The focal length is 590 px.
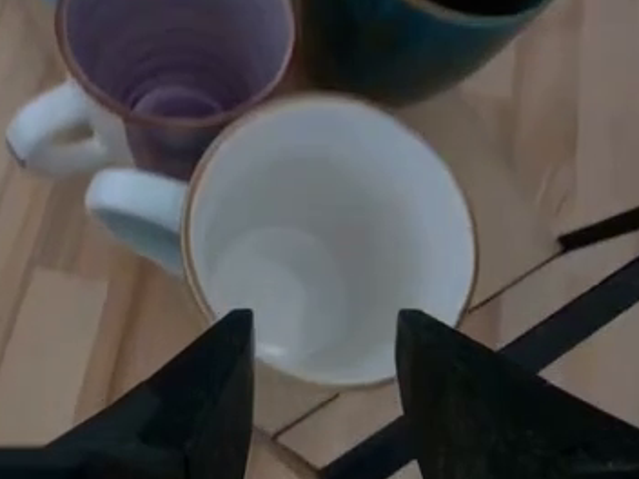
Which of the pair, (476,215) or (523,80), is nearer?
(476,215)

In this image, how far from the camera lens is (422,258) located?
20.6 cm

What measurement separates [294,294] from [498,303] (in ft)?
0.476

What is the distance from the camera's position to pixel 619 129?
43.8 centimetres

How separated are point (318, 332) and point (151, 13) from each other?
168 mm

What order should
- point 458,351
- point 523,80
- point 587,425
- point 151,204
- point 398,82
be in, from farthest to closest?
point 523,80
point 398,82
point 151,204
point 458,351
point 587,425

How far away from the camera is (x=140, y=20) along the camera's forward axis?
24.7 cm

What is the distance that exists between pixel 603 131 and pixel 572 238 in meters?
0.142

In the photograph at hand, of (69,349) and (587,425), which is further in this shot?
(69,349)

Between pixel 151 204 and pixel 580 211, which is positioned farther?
pixel 580 211

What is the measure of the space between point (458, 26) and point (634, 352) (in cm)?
27.1

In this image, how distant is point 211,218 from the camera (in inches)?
7.59

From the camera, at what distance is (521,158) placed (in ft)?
1.347

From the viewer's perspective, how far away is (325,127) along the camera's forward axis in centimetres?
19.8

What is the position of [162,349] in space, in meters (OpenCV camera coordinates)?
(-0.087, 0.060, 0.318)

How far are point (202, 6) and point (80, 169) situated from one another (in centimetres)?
8.8

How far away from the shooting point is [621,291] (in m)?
0.181

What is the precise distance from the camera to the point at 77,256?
320 mm

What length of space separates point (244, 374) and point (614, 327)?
0.368 meters

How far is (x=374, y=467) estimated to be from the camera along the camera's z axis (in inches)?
5.99

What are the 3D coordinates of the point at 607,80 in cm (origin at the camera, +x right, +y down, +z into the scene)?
(21.2, -11.8, 44.8)

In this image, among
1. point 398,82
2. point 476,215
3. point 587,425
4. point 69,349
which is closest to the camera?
point 587,425

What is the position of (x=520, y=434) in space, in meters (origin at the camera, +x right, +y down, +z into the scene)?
(0.022, 0.021, 0.065)
